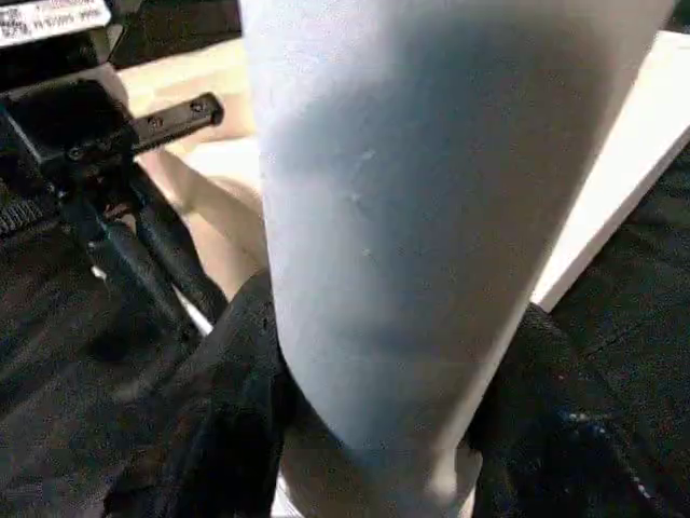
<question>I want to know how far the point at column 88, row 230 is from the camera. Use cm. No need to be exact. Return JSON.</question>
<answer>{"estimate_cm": 20}</answer>
